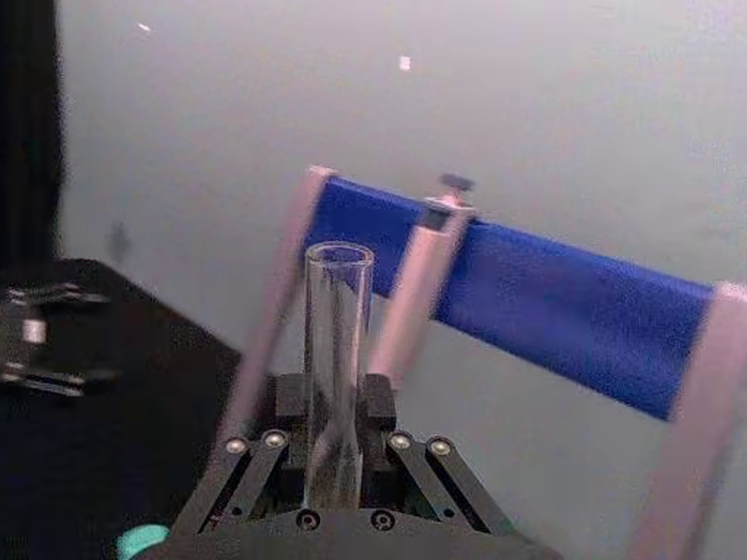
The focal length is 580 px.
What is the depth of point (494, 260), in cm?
34.3
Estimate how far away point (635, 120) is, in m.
0.39
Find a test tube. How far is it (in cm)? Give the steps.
Position in the image: (328, 458)
Endpoints: (306, 374), (363, 375)
Span in pixels = √((363 - 306)² + (375 - 374)²) = 57 px
True span ≈ 1.4 cm
Depth = focal length × true span / span in pixels = 580 × 1.4 / 57 = 14.2 cm
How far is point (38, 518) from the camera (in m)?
0.43
